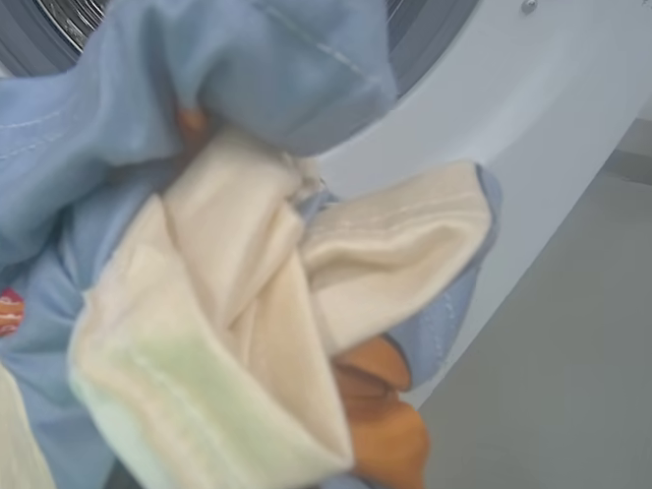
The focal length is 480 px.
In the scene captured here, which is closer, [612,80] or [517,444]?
[612,80]

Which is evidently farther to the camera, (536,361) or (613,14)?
(536,361)

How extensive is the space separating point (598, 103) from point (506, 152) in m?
0.057

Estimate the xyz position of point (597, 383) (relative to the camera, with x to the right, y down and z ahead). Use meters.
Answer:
(0.348, 0.182, 0.689)

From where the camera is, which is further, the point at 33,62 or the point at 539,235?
the point at 539,235

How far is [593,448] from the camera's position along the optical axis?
0.604 m

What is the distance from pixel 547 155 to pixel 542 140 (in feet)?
0.044

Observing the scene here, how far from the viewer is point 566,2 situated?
1.003ft

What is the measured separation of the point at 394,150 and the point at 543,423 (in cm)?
43.1

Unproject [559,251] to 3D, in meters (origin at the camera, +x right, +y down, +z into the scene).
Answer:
(0.393, 0.014, 0.911)

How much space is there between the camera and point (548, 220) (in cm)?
39.6

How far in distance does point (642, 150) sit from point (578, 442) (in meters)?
0.898

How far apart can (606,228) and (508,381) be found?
0.511 meters

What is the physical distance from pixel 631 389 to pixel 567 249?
291 millimetres

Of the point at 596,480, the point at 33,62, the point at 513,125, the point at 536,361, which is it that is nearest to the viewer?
the point at 33,62

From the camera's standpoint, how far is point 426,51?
31.4 centimetres

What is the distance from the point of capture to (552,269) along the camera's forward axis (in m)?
0.867

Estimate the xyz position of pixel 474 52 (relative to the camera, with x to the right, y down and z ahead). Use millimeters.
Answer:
(90, -118, 321)

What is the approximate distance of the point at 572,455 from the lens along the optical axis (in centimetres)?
58.9

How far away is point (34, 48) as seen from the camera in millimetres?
274

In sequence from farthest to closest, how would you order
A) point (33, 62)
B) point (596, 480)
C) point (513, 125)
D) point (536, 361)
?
point (536, 361) > point (596, 480) > point (513, 125) > point (33, 62)

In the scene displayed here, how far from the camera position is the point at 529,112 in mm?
336

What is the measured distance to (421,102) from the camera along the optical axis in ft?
1.109
